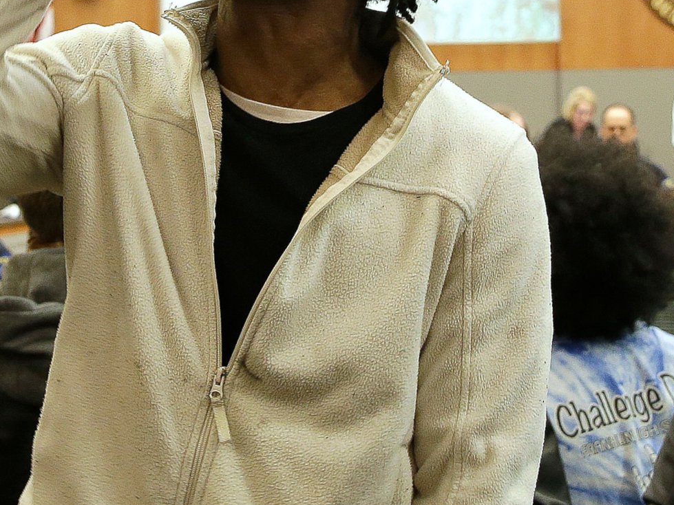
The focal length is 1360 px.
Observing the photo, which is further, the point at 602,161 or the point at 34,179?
the point at 602,161

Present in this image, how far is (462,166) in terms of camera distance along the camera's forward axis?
1.35m

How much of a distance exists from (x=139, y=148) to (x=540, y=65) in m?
10.4

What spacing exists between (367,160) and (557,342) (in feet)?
3.16

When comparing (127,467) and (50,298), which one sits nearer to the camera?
(127,467)

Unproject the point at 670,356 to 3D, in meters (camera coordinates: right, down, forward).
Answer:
(0.55, 0.17, 2.29)

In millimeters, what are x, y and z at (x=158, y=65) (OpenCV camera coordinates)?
(-177, -186, 1336)

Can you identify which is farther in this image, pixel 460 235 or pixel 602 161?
pixel 602 161

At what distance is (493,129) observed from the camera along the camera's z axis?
4.58 feet

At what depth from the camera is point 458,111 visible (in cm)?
138

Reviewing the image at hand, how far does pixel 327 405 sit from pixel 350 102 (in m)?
0.33

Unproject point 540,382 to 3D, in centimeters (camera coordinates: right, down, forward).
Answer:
(20, 13, 139)

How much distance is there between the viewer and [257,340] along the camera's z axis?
4.12 ft

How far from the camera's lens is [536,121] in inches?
444

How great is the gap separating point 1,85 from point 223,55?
26cm

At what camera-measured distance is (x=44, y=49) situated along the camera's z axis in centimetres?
131

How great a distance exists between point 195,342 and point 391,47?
1.32 feet

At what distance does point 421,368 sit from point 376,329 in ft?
0.31

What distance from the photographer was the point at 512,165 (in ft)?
4.54

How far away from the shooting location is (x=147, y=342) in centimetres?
126

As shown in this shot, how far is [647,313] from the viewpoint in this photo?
223cm
